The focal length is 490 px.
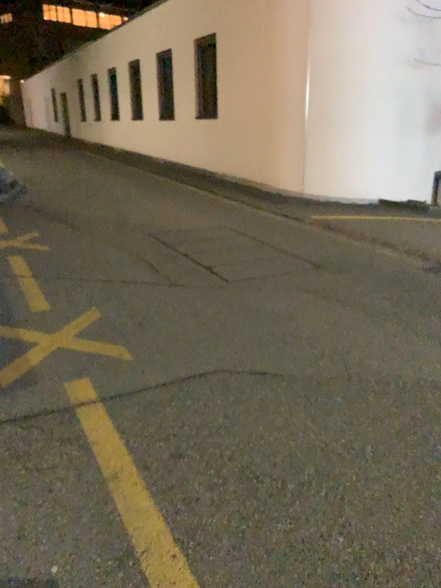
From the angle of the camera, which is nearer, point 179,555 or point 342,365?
point 179,555

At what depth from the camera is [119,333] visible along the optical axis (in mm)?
3611

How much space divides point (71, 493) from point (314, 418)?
4.23 feet

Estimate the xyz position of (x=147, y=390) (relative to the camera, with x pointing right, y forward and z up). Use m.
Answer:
(-0.43, 2.91, -0.61)

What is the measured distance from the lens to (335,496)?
2.12 meters

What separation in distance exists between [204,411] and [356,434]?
81 cm

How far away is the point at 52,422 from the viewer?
257cm

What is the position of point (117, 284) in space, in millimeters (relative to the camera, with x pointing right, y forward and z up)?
(-956, 4605, 25)

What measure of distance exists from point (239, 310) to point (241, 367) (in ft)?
3.19

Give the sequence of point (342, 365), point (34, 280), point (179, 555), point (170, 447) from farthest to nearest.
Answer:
point (34, 280) > point (342, 365) > point (170, 447) > point (179, 555)

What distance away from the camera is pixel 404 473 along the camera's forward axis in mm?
2254

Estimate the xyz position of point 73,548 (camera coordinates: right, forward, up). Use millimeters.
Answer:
(-544, 1839, -974)

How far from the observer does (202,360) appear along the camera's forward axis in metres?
3.27

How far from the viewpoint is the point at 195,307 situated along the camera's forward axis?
413 cm

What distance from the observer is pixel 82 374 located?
3.05 meters

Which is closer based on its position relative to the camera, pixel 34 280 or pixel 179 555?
pixel 179 555

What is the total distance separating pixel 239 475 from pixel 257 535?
1.09 ft

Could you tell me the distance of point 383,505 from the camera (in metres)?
2.07

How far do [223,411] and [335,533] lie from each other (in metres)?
0.94

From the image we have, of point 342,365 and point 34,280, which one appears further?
point 34,280

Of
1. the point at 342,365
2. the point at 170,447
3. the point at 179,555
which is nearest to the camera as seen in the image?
the point at 179,555

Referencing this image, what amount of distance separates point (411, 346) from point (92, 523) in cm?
250

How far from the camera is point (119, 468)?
2.25 m
